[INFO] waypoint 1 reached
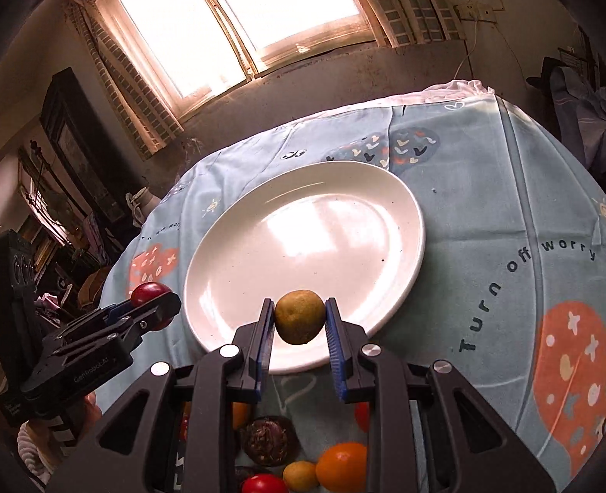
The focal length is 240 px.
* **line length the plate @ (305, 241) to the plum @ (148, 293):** 164 millimetres
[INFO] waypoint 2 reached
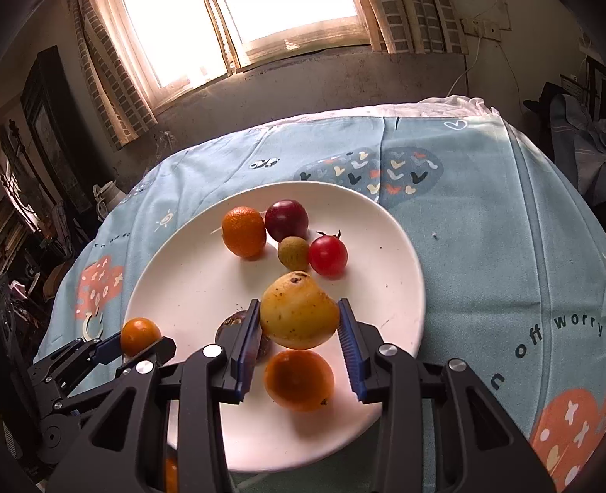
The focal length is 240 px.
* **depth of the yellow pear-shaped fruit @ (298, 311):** 99 millimetres
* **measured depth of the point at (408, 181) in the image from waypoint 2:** 212 millimetres
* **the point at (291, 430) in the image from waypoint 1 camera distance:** 130 millimetres
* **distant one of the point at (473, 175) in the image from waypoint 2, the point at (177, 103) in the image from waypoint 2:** the point at (177, 103) in the image from waypoint 2
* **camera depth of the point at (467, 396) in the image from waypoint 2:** 51 millimetres
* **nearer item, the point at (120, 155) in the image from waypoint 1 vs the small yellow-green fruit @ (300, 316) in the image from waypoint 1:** the small yellow-green fruit @ (300, 316) in the image from waypoint 1
